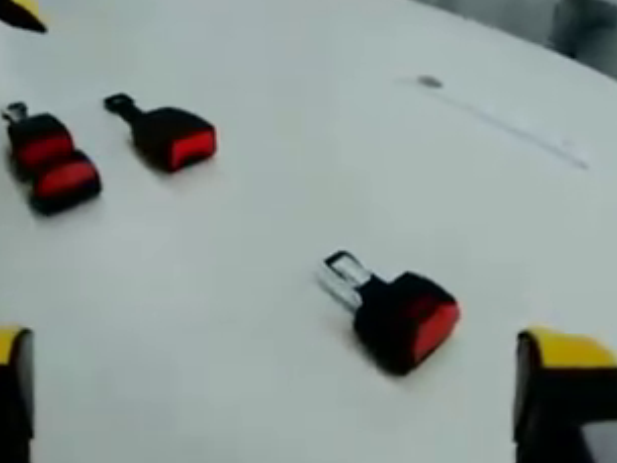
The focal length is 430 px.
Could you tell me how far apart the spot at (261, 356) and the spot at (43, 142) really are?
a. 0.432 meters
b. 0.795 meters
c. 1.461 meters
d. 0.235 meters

d

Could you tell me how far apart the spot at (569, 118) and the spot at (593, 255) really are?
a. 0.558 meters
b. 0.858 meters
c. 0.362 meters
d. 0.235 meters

c

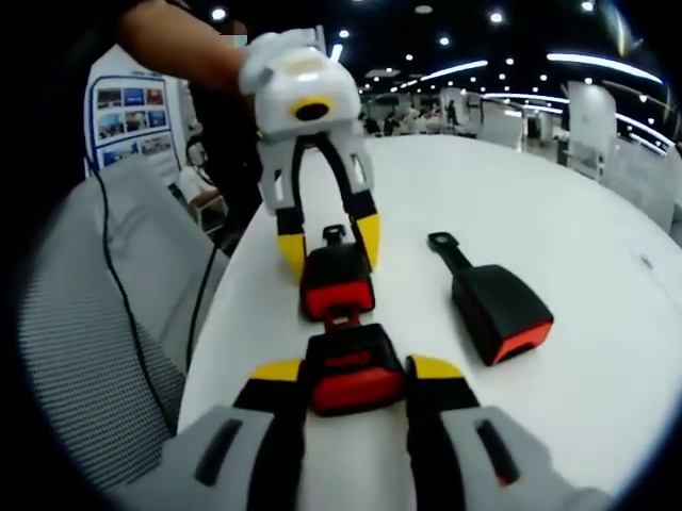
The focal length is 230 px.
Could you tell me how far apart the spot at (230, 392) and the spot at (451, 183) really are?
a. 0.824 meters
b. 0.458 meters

b

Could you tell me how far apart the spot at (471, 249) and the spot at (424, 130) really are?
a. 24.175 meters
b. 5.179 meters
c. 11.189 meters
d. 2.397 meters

b

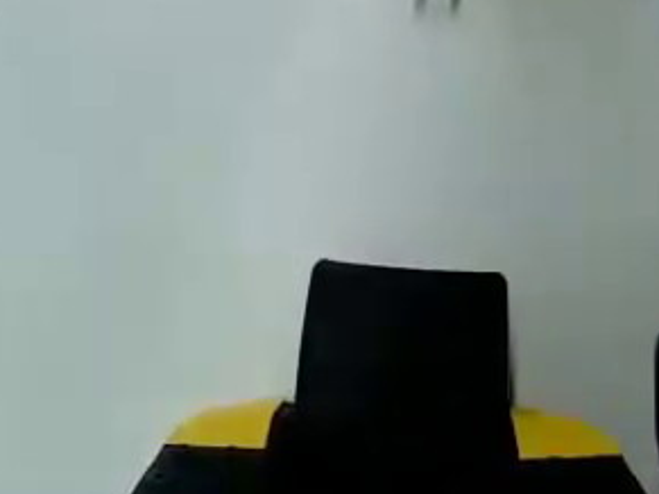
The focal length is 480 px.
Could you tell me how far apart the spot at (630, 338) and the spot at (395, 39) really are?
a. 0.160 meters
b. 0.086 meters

a

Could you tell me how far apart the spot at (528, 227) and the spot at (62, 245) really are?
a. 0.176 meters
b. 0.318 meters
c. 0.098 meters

a

